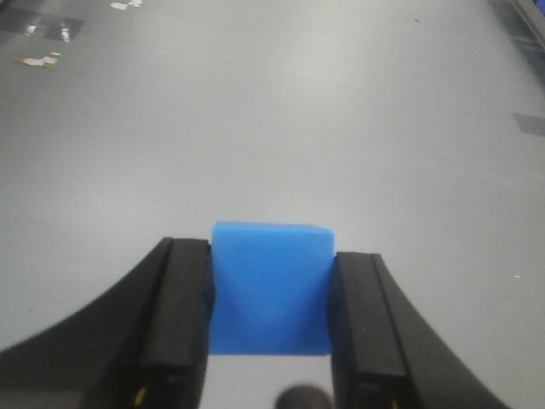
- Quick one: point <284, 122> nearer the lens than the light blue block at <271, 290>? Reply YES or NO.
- NO
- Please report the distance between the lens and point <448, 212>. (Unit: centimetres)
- 141 centimeters
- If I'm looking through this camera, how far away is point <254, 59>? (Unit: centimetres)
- 183 centimeters
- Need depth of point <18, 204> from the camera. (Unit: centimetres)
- 120 centimeters
